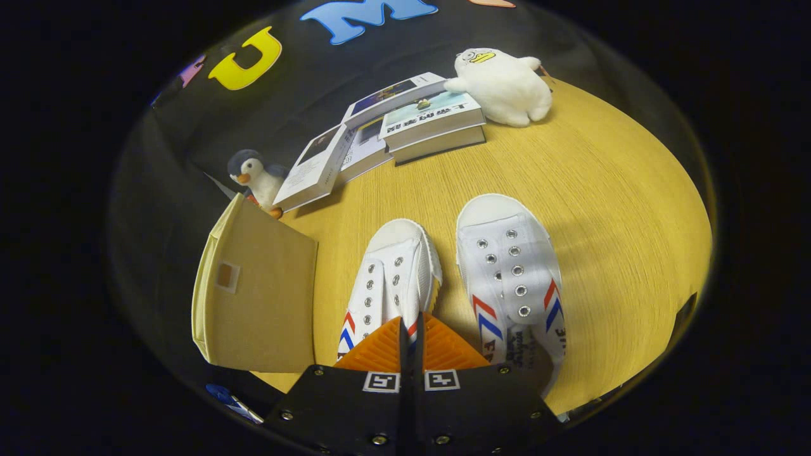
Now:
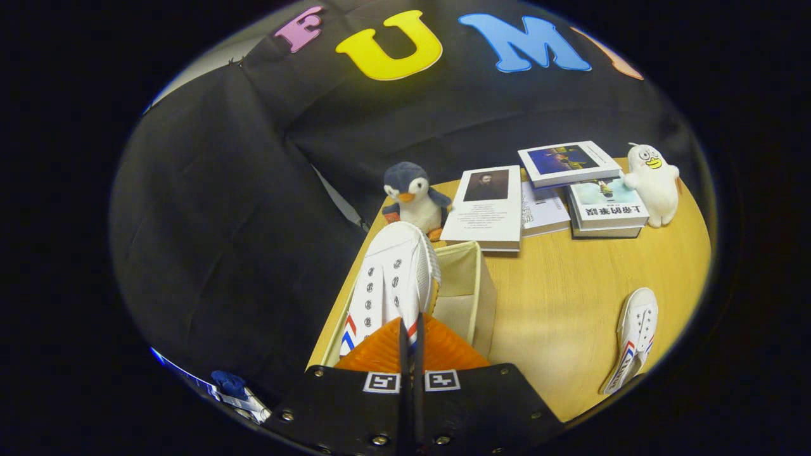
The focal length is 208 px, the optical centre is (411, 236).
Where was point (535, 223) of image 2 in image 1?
[352, 162]
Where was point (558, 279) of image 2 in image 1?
[373, 212]
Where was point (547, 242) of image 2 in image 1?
[369, 177]
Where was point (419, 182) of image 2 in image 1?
[249, 163]
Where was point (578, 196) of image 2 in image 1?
[386, 120]
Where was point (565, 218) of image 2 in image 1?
[381, 147]
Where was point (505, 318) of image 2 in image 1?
[325, 266]
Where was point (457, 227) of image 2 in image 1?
[283, 190]
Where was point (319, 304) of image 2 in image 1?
hidden
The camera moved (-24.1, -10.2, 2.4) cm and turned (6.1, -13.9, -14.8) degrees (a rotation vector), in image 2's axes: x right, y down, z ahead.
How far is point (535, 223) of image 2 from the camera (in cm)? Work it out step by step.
Same point in image 1: (352, 162)
Lens distortion: too large to triangulate
Depth: about 38.0 cm
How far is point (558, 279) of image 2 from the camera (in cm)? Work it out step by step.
Same point in image 1: (373, 212)
Lens distortion: too large to triangulate
Depth: about 30.3 cm
